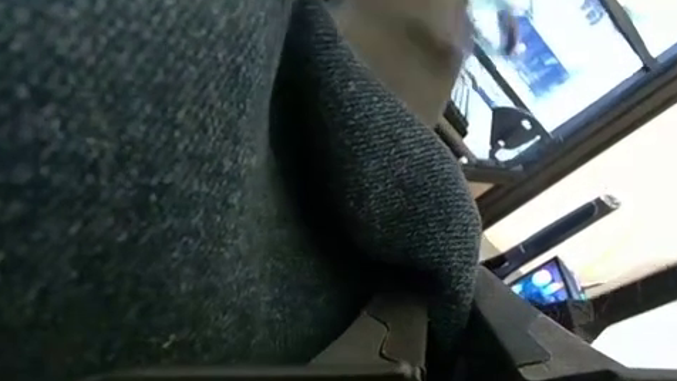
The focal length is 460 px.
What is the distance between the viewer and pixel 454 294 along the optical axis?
79 mm

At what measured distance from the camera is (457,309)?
0.253ft

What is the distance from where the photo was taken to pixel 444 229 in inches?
3.26

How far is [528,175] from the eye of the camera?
555 mm

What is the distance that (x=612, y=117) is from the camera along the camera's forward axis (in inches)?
20.88

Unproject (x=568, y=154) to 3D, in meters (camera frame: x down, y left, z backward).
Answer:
(-0.045, -0.283, -0.541)

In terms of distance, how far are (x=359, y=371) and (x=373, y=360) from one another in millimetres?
26

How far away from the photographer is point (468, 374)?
2.84 inches

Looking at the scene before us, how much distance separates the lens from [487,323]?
69 millimetres

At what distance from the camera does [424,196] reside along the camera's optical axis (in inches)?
3.26

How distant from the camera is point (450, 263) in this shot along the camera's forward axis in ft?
0.270

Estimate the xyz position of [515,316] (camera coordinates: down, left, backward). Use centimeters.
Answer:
(2.0, -2.9, -7.1)

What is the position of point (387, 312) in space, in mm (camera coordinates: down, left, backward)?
(20, -8, -75)
